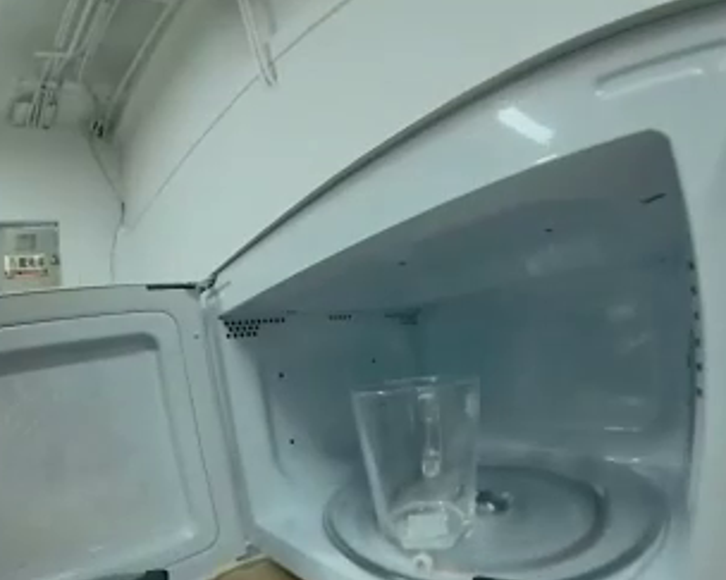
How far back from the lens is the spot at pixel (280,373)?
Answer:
Estimated at 31.3 cm.
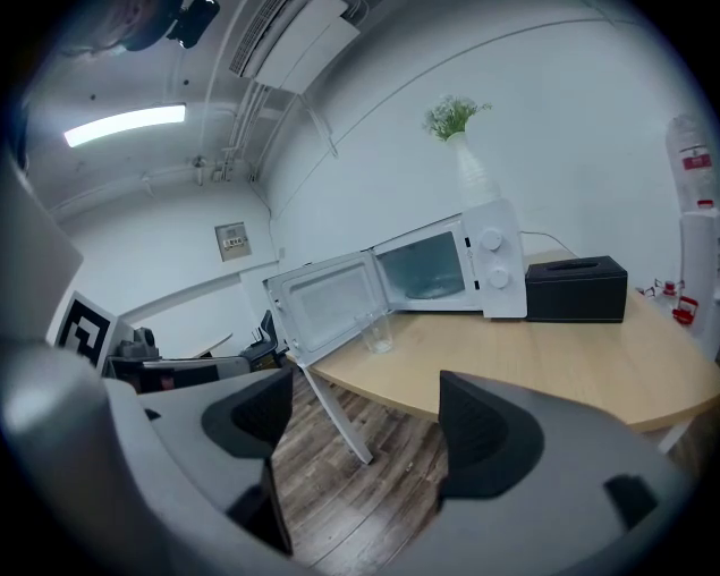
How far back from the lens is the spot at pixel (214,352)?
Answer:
Estimated at 192.2 cm.
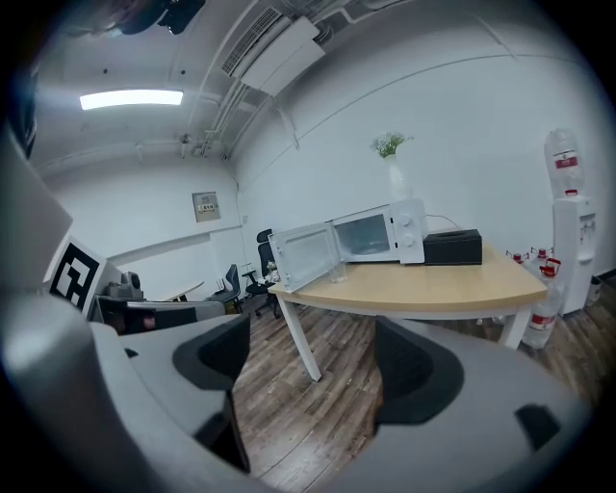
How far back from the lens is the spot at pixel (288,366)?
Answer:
Estimated at 97.6 cm.
